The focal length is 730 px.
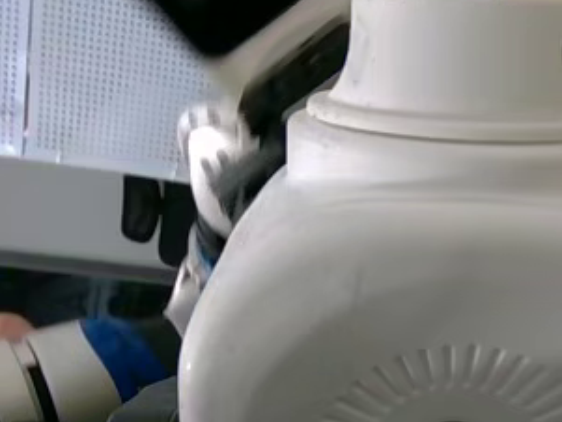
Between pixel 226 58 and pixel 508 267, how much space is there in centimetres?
13.1

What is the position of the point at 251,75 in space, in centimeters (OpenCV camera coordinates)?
(-0.7, -3.2, 18.6)

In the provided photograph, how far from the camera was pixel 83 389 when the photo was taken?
0.34 metres

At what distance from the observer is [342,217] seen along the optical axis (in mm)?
68

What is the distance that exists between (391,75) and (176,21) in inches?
4.56

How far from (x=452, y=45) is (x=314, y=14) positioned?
0.12m

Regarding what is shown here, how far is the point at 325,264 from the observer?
0.220ft

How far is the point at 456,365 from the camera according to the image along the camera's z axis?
2.67 inches

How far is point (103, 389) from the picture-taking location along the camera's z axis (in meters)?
0.34

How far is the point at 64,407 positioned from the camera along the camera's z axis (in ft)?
1.08

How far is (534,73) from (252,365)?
0.129 feet

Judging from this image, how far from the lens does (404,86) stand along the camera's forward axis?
0.07m

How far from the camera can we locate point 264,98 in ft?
0.61

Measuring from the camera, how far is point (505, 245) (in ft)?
0.21

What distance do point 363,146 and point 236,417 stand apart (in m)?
0.03

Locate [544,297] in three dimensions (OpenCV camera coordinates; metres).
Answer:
(0.024, 0.008, 0.065)

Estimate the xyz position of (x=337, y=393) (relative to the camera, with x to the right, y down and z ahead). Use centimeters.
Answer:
(0.5, 1.8, 6.9)

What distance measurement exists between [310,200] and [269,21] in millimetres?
118
